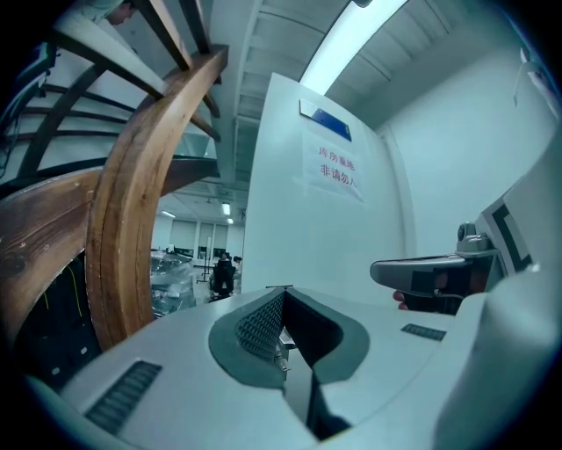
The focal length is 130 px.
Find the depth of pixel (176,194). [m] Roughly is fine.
~2.50 m

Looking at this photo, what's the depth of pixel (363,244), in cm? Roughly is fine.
~44 cm

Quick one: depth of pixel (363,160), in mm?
~526 mm

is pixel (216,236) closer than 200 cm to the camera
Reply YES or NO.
NO

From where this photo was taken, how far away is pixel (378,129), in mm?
~768 mm

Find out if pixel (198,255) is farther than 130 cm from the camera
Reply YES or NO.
YES

